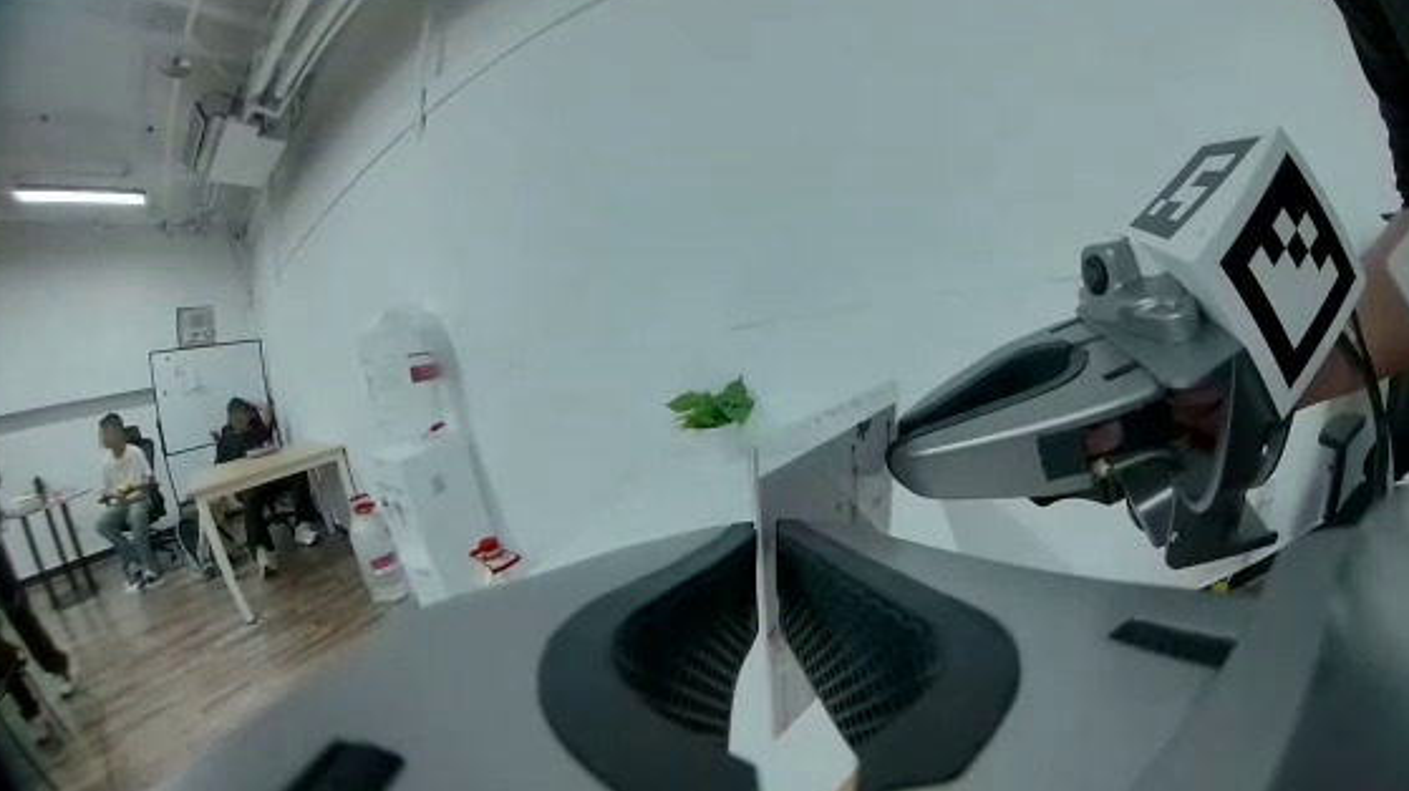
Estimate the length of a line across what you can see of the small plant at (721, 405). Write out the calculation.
True span ≈ 16.9 cm
Edges: (679, 416), (752, 398)
Span in pixels = √((752 − 679)² + (416 − 398)²) = 75 px
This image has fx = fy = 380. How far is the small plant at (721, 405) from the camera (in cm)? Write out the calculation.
Depth = focal length × true span / span in pixels = 380 × 16.9 / 75 = 85.6 cm
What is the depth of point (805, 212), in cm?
79.7
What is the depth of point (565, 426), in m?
1.004
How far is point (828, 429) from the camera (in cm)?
13.2
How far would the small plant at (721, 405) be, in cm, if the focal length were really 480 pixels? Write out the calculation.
Depth = focal length × true span / span in pixels = 480 × 16.9 / 75 = 108.2 cm
